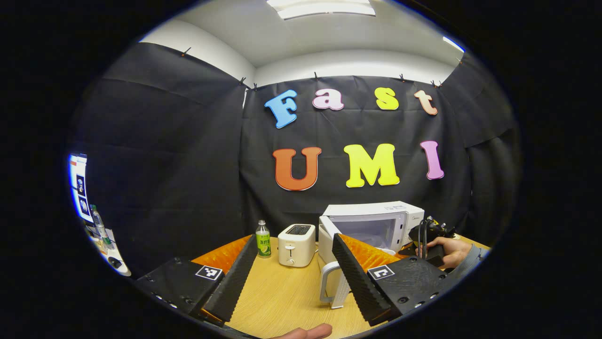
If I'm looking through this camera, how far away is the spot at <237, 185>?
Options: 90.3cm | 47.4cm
90.3cm
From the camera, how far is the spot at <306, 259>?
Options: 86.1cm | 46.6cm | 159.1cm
46.6cm
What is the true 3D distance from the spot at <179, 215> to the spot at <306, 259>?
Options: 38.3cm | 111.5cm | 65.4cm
65.4cm
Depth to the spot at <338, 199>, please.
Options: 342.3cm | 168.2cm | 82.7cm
82.7cm
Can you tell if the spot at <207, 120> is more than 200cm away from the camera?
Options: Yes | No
No
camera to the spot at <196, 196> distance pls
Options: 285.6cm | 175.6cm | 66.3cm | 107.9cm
66.3cm
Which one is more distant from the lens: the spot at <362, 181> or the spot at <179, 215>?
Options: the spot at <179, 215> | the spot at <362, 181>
the spot at <362, 181>
